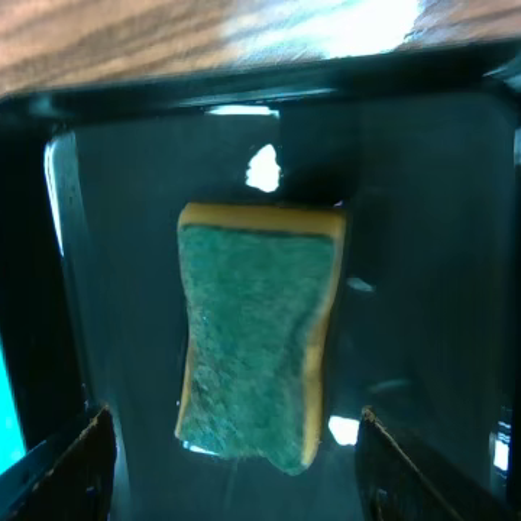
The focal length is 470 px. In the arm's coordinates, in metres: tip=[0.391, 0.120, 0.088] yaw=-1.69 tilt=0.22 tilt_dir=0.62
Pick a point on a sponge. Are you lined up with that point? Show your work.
Sponge: at (261, 252)
Spot straight below the gripper: (262, 312)
Offset right in the picture: about -0.001 m
Offset up in the picture: about 0.021 m
Picture right, in the arm's axes = (cos(yaw), sin(yaw)) = (cos(-1.69), sin(-1.69)) = (-0.119, -0.993)
Picture up, in the arm's axes = (-sin(yaw), cos(yaw)) = (0.993, -0.119)
Move = offset right * picture right + offset up * picture up = -0.001 * (-0.119, -0.993) + 0.021 * (0.993, -0.119) = (0.021, -0.002) m
Target = tip + move = (0.391, 0.120) + (0.021, -0.002) = (0.412, 0.118) m
Length of the move = sqrt(0.021^2 + (-0.002)^2) = 0.021 m
Lined up (within 0.02 m)? 0.021 >= 0.02, so no
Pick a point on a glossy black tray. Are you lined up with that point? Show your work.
Glossy black tray: at (445, 138)
Spot straight below the gripper: (262, 312)
Offset right in the picture: about 0.059 m
Offset up in the picture: about 0.057 m
Picture right, in the arm's axes = (cos(yaw), sin(yaw)) = (cos(-1.69), sin(-1.69)) = (-0.119, -0.993)
Picture up, in the arm's axes = (-sin(yaw), cos(yaw)) = (0.993, -0.119)
Move = offset right * picture right + offset up * picture up = 0.059 * (-0.119, -0.993) + 0.057 * (0.993, -0.119) = (0.050, -0.065) m
Target = tip + move = (0.391, 0.120) + (0.050, -0.065) = (0.441, 0.055) m
Length of the move = sqrt(0.050^2 + (-0.065)^2) = 0.082 m
Lined up (within 0.02 m)? 0.082 >= 0.02, so no
